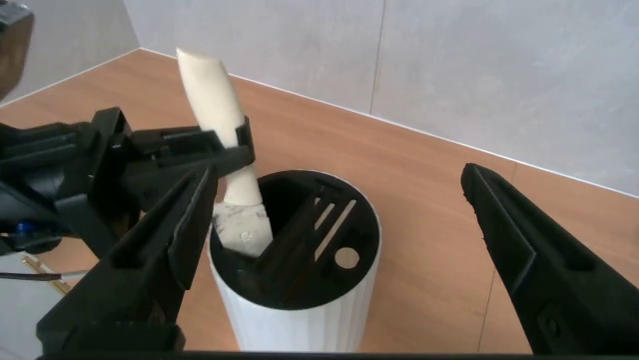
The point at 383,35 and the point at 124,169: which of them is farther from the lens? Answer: The point at 383,35.
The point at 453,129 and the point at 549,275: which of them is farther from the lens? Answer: The point at 453,129.
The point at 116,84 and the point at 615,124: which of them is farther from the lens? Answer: The point at 116,84.
